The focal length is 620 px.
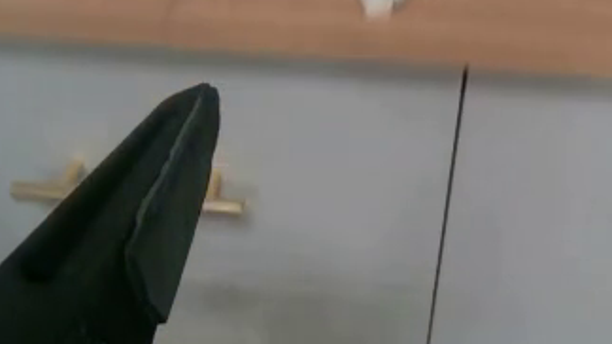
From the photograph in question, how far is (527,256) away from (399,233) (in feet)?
0.34

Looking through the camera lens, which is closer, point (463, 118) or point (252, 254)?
point (463, 118)

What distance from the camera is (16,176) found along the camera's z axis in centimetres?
46.2

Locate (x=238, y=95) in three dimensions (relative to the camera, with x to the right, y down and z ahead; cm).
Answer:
(-3.9, -4.6, 37.5)

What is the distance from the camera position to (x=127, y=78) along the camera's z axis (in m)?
0.37

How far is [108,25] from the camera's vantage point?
13.13 inches

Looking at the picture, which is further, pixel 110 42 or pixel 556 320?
pixel 556 320

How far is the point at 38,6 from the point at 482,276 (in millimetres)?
360

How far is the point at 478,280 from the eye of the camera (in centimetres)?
49.4

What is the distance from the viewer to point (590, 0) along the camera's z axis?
332 millimetres

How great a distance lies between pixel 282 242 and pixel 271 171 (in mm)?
80

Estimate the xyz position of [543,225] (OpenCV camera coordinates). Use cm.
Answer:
(17.2, 4.0, 43.3)

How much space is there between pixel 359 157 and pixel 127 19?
163 millimetres

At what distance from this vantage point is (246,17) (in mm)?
325

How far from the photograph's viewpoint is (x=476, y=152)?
0.39m

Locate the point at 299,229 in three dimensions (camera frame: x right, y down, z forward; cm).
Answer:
(-0.3, 4.2, 47.2)

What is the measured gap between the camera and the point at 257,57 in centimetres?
34.8

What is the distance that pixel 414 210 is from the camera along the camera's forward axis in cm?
44.0

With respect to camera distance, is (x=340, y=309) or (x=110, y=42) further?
(x=340, y=309)

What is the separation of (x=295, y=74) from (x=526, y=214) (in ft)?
0.65

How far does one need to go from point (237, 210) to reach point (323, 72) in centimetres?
12.5
